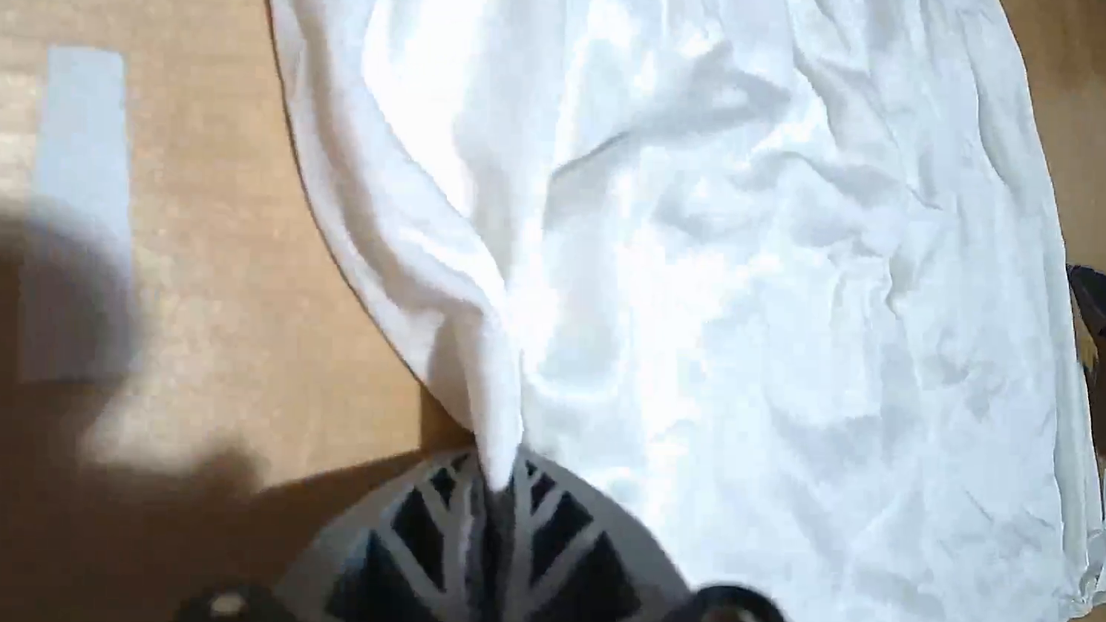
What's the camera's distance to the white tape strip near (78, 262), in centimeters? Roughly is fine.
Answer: 9 centimeters
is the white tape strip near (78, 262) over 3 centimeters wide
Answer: nope
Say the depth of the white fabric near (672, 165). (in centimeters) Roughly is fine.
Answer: 15 centimeters
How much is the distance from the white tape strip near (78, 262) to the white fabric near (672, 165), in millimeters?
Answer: 114 millimeters
